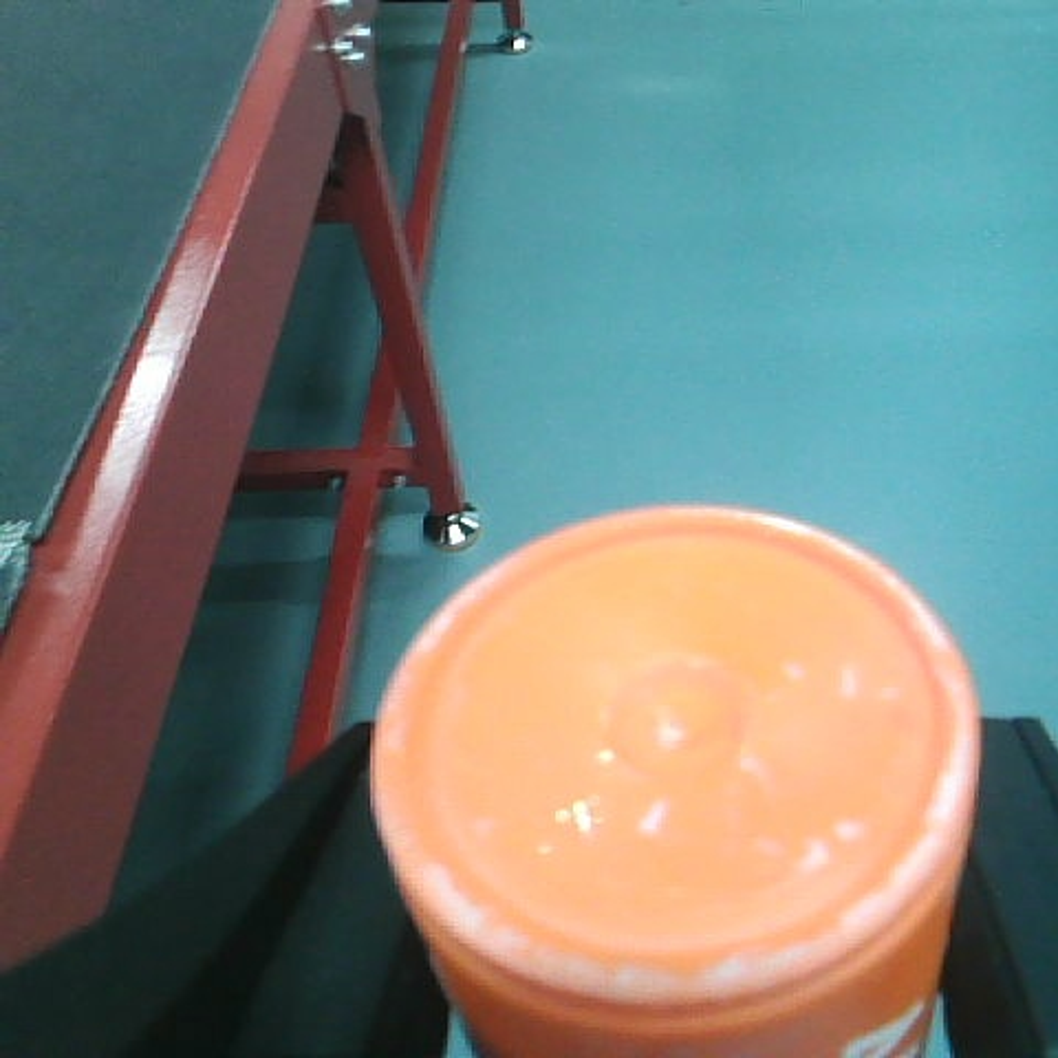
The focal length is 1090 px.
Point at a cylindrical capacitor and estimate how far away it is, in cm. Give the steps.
Location: (677, 752)
Edge pixels: (371, 782), (977, 782)
Apparent size = 977 - 371 = 606 px
Physical size ~ 5.3 cm
Depth = focal length * physical size / apparent size = 1090 * 5.3 / 606 = 9.5 cm
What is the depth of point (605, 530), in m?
0.12
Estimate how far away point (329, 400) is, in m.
1.66
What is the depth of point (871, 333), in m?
1.74
